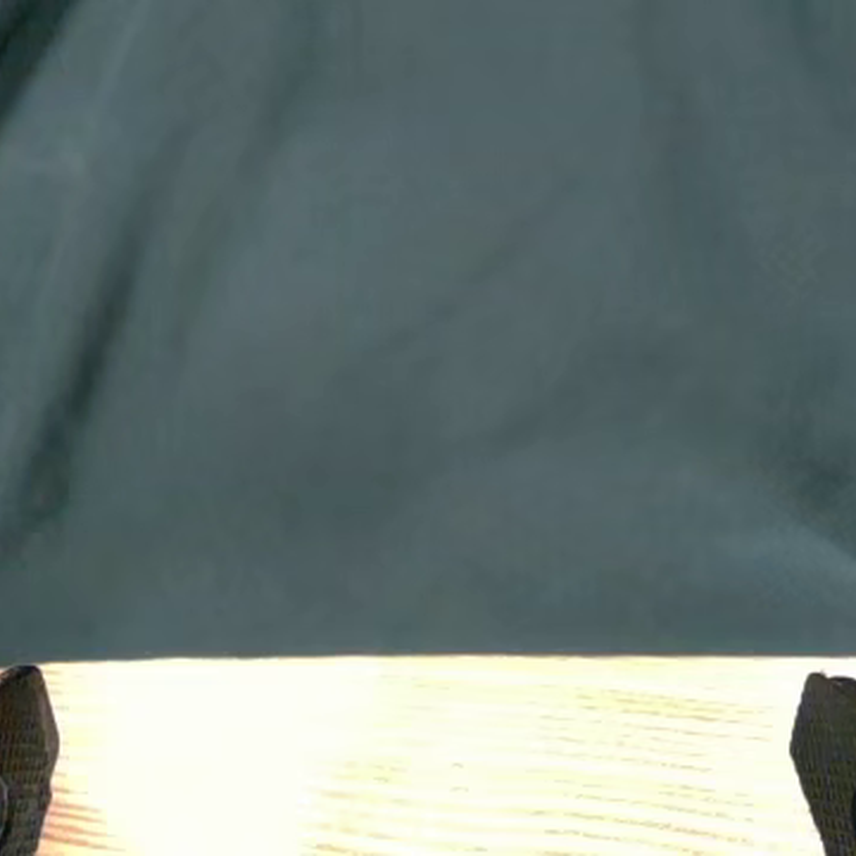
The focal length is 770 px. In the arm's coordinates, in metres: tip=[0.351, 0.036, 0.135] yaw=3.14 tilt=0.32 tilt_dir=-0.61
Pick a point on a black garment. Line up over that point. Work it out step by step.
Black garment: pixel (336, 324)
Going straight down, the gripper lands at: (571, 428)
Gap right in the image ≈ -0.076 m
Gap up in the image ≈ 0.028 m
Image right, in the arm's axes = (cos(yaw), sin(yaw)) = (cos(3.14), sin(3.14)) = (-1.000, 0.002)
Image up, in the arm's axes = (-sin(yaw), cos(yaw)) = (-0.002, -1.000)
Move = gap right × image right + gap up × image up = -0.076 × (-1.000, 0.002) + 0.028 × (-0.002, -1.000) = (0.076, -0.028) m
Goal = tip + move = (0.351, 0.036) + (0.076, -0.028) = (0.427, 0.008) m
Length of the move = √(0.076² + (-0.028)²) = 0.081 m
Lined up before the move (within 0.02 m)? 0.081 ≥ 0.02, so no
